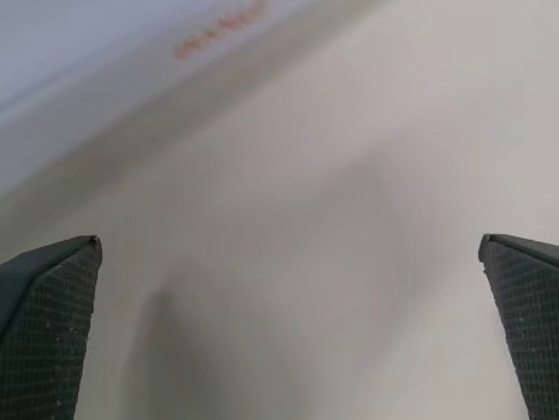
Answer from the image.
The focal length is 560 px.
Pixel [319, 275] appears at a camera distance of 12.6 centimetres.
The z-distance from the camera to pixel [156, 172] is 12.8 centimetres.
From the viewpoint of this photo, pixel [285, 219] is 13.0 centimetres away.
